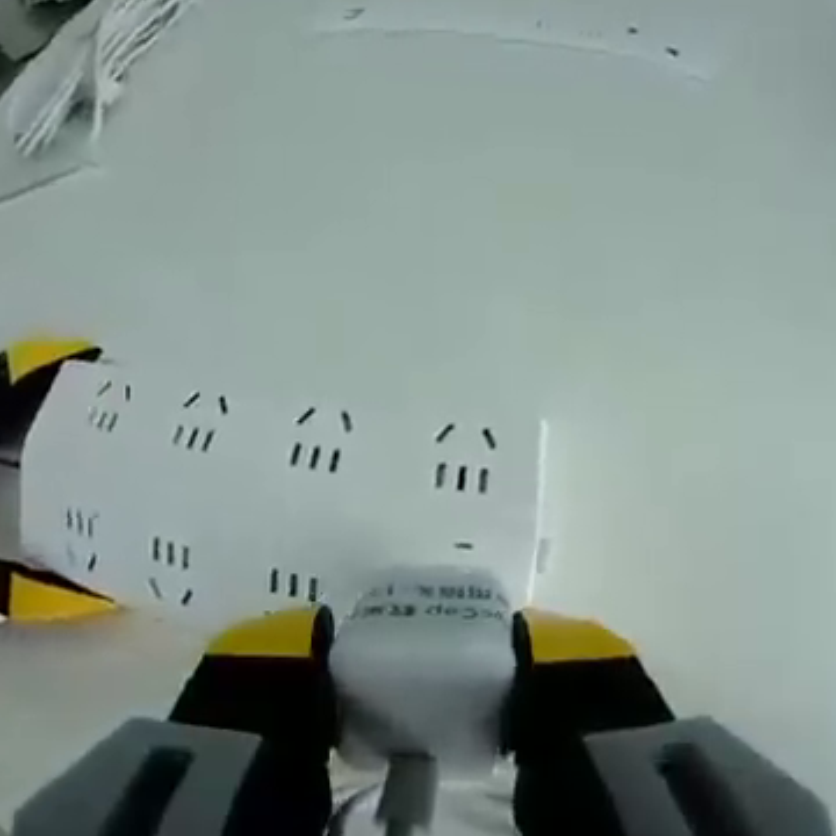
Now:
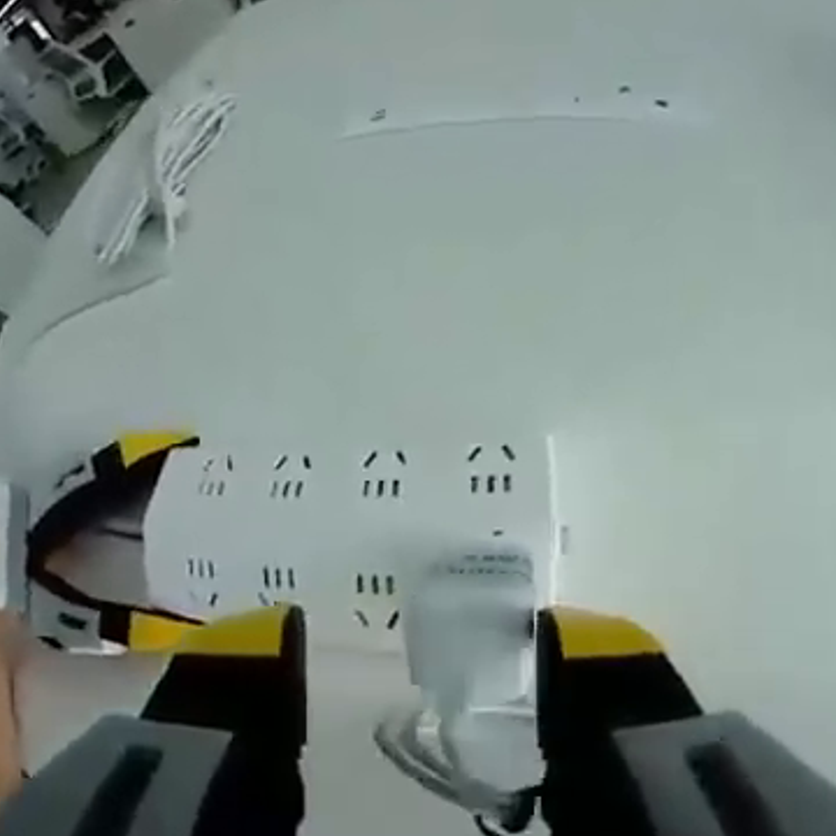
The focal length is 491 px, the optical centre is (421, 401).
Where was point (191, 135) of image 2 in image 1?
[142, 18]
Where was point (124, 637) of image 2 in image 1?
[3, 604]
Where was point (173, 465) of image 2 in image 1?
[62, 383]
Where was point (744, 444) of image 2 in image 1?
[746, 422]
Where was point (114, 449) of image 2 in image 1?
[1, 360]
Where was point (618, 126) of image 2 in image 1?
[625, 65]
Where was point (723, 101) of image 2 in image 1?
[734, 67]
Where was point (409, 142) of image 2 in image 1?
[388, 43]
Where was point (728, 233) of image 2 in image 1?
[736, 194]
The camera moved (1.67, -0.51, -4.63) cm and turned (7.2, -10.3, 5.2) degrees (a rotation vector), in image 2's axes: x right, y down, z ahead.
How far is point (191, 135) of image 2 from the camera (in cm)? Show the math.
In image 1: (142, 18)
Lens distortion: too large to triangulate
Depth ≈ 40.0 cm
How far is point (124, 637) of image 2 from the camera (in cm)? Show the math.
In image 1: (3, 604)
Lens distortion: too large to triangulate
Depth ≈ 20.0 cm
